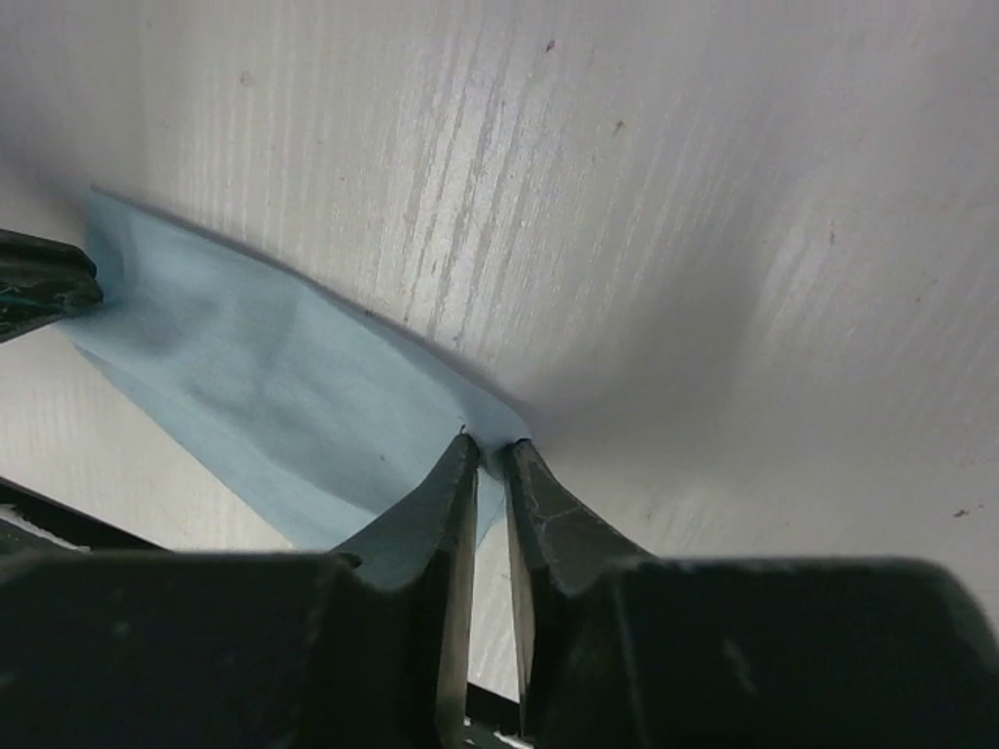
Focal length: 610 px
the light blue cloth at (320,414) left or right of hand ... left
depth of the light blue cloth ... 0.164 m
